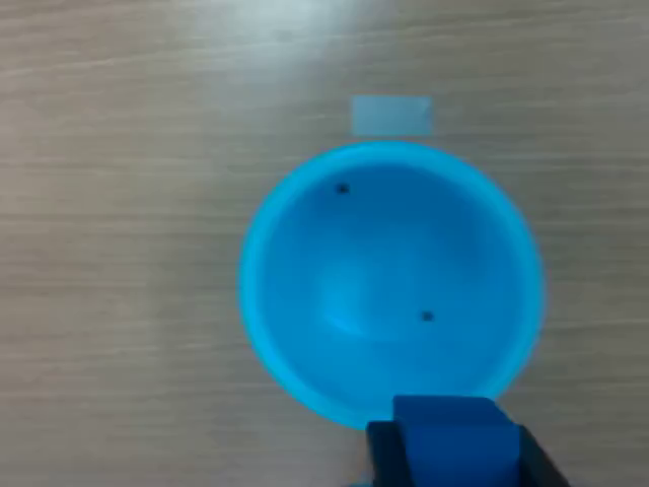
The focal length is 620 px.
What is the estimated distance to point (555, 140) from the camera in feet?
0.860

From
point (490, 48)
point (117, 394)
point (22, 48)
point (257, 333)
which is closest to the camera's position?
point (257, 333)

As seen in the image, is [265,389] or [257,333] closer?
[257,333]

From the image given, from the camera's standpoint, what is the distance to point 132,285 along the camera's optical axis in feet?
0.968

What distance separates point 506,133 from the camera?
0.264 m

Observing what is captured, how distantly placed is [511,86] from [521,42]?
0.018 m

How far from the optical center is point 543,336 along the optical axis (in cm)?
27.8

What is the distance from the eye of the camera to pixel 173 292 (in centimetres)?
29.4

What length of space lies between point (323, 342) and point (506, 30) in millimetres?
148

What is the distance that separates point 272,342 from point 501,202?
9.0 cm

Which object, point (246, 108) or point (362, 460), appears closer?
point (246, 108)

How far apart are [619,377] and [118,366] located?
233mm

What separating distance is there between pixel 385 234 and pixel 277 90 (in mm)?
79

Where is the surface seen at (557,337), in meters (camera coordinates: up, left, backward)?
(-0.041, -0.104, -0.278)

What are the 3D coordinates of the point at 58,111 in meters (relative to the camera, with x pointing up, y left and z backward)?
(0.061, 0.120, -0.283)

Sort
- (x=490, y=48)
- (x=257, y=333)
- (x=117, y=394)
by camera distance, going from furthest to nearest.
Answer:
(x=117, y=394)
(x=490, y=48)
(x=257, y=333)

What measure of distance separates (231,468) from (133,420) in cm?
5.4

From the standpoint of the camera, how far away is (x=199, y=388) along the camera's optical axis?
0.302 meters

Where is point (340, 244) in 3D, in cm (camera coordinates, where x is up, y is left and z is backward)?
(0.1, -0.7, -27.5)

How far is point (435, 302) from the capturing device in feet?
0.895

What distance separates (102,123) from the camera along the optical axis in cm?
28.2

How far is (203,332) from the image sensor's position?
29.6cm

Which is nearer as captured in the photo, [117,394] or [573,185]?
[573,185]
